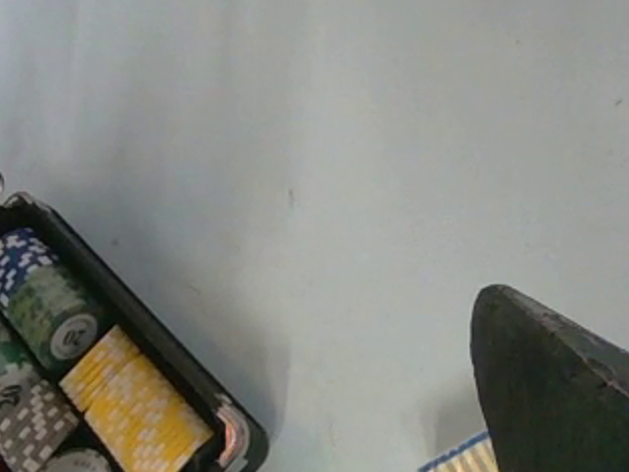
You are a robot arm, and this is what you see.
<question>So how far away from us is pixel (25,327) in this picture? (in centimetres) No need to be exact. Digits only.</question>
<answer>41</answer>
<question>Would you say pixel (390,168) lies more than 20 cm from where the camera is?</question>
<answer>yes</answer>
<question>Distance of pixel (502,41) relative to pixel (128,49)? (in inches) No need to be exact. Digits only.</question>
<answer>9</answer>
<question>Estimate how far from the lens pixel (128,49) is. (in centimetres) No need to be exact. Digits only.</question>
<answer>52</answer>
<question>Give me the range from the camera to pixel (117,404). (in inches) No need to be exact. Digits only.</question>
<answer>15</answer>
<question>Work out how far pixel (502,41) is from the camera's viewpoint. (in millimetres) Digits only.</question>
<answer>410</answer>
